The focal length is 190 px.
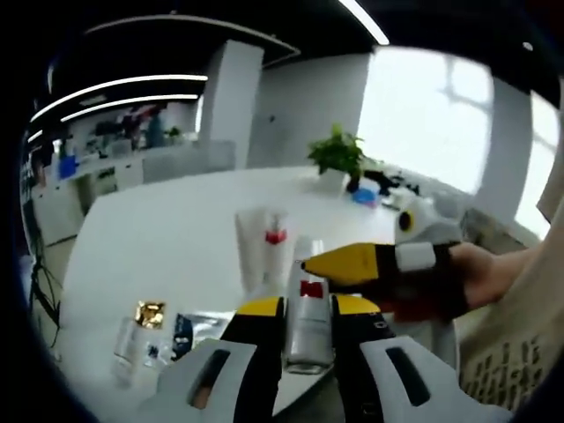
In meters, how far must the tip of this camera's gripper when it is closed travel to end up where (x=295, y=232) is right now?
0.47

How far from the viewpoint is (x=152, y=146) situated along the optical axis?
2.57 meters

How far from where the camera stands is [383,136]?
6.515 feet

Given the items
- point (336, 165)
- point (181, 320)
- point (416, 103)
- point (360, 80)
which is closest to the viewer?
point (181, 320)

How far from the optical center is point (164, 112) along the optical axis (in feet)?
10.95

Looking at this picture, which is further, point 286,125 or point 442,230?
point 286,125

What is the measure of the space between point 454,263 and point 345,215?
26.04 inches

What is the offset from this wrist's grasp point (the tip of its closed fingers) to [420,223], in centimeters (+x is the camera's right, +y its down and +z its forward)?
(13.1, -4.4, 4.4)

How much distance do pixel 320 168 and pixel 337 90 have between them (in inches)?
75.53

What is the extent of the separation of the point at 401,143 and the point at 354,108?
760mm

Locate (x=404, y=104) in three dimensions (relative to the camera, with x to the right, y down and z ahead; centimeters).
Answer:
(126.0, -134.1, 167.3)

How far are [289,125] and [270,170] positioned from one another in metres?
1.84

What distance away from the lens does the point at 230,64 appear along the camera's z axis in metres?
1.85

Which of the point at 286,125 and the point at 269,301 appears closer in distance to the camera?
the point at 269,301

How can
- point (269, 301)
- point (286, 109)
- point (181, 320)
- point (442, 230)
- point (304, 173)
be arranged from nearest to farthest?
1. point (269, 301)
2. point (442, 230)
3. point (181, 320)
4. point (304, 173)
5. point (286, 109)

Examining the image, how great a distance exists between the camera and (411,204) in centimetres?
18.9

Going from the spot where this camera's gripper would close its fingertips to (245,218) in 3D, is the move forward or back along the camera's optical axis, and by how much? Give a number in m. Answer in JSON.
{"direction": "forward", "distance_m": 0.133}

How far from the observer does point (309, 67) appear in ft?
7.32

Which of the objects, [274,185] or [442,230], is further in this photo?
[274,185]

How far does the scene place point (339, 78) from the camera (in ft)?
6.72

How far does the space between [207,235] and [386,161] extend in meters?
2.19

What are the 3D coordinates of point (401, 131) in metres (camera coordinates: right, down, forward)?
(1.219, -1.016, 1.829)

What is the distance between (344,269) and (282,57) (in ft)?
12.04

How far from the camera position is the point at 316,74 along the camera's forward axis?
87.24 inches

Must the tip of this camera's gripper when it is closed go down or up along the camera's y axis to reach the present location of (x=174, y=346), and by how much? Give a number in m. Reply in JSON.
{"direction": "down", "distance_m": 0.159}

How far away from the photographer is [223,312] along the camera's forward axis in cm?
29.1

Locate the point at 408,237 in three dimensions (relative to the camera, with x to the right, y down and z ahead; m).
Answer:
(0.123, 0.023, 0.185)
